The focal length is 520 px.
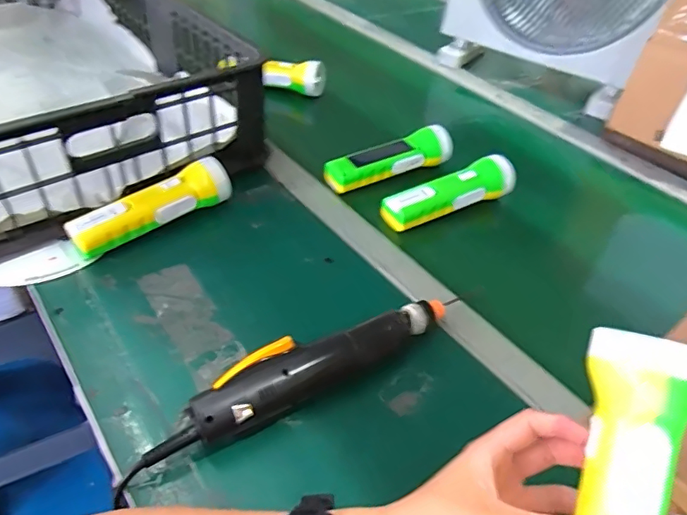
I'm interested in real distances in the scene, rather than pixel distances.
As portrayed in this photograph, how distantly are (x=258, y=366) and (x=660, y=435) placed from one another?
0.267m

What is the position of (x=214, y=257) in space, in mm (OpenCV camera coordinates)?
(-137, 0, 549)

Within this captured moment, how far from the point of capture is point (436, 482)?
11.96 inches

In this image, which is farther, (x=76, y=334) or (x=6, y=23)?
(x=6, y=23)

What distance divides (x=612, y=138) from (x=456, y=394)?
2.010 ft

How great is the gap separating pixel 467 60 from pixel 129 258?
0.757m

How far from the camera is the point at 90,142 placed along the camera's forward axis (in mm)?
517

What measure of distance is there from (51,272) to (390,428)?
14.44 inches

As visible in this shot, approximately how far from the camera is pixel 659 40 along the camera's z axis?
0.704 meters

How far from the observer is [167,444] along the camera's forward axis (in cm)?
37.5

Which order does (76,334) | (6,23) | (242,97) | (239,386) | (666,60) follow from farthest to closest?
(6,23) → (666,60) → (242,97) → (76,334) → (239,386)

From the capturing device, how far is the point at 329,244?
58.1cm

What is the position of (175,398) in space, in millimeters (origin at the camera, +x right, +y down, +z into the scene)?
(-139, 116, 426)

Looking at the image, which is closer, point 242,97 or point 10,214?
point 10,214

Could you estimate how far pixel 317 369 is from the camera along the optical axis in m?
0.423

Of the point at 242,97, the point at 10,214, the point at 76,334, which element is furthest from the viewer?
the point at 242,97

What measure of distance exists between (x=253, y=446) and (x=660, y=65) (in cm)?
73.2

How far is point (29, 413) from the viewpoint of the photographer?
3.982ft

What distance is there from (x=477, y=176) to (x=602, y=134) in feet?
1.176

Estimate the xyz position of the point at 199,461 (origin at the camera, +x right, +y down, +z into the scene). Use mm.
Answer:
(-109, 154, 392)

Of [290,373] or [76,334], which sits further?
[76,334]

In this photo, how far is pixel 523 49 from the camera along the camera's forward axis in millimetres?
1023

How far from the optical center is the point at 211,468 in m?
0.394
